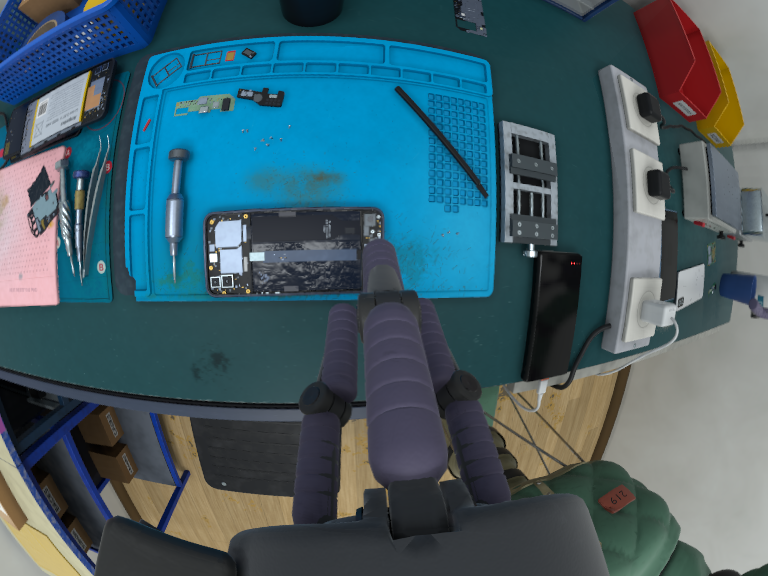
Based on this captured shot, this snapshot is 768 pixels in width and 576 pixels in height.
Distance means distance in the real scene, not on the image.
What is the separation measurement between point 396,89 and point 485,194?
0.129 m

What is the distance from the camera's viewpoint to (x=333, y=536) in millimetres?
30

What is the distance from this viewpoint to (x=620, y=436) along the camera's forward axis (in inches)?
51.22

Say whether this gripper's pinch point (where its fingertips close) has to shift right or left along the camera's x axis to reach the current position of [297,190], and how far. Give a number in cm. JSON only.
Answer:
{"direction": "left", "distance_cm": 7.2}

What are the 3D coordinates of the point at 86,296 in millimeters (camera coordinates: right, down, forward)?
(-310, 9, 215)

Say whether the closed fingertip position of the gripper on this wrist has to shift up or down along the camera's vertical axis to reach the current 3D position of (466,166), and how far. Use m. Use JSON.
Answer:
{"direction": "up", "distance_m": 0.121}

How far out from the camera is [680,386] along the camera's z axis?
0.963m

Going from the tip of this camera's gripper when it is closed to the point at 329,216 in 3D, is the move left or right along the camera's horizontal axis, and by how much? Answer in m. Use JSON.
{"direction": "left", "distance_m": 0.044}

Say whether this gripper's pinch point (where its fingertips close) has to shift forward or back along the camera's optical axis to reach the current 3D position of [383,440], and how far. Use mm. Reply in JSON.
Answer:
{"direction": "back", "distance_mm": 85}

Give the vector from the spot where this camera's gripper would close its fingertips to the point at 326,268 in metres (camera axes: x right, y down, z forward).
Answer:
(-0.047, -0.025, 0.122)

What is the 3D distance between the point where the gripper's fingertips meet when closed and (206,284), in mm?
183

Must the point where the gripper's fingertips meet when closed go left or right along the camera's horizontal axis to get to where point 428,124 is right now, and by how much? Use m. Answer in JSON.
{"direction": "right", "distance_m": 0.041}

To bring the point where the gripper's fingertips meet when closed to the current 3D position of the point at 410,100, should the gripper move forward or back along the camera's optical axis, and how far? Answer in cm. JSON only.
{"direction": "forward", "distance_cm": 11.3}

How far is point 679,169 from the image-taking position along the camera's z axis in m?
0.345

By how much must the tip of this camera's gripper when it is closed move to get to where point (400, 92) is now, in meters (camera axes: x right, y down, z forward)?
(0.016, -0.186, 0.111)

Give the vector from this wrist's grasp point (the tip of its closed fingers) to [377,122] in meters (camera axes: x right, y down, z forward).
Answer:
(-0.005, -0.156, 0.116)

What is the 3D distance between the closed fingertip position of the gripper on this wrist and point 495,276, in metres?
0.200

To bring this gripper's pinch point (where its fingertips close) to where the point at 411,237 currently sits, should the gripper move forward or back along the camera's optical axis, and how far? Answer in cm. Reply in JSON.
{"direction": "forward", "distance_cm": 13.8}
